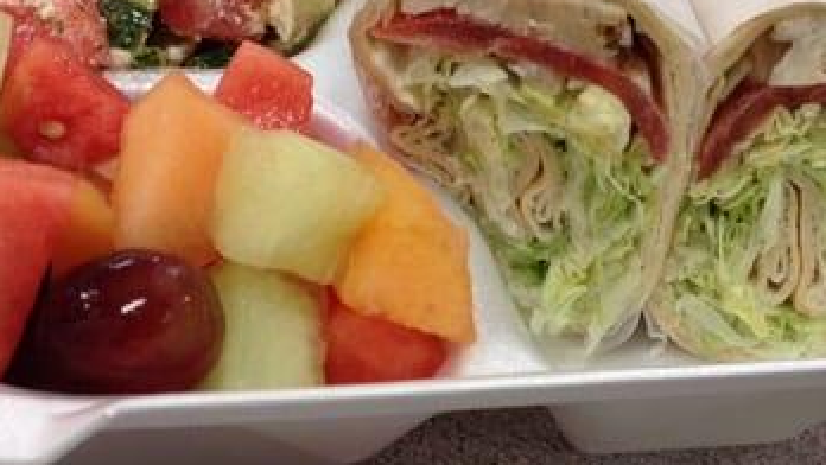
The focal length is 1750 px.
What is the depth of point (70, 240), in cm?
28.7
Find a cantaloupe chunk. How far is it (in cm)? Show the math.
Pixel: (409, 259)
Endpoints: (366, 145), (437, 335)
Size in the image = √((437 − 366)² + (335 − 145)²) = 203 px
Actual size ≈ 3.5 cm
Depth = focal length × actual size / size in the image = 1750 × 3.5 / 203 = 30.2 cm
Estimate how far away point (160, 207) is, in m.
0.291
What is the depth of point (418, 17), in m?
0.327
